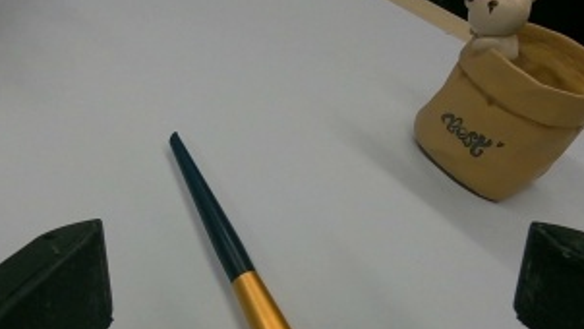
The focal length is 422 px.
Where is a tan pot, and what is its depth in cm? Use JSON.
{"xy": [513, 113], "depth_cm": 21.4}
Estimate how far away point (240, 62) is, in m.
0.317
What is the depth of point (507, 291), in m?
0.211
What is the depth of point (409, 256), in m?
0.217
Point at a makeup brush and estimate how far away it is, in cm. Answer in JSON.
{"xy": [248, 279], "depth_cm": 18.2}
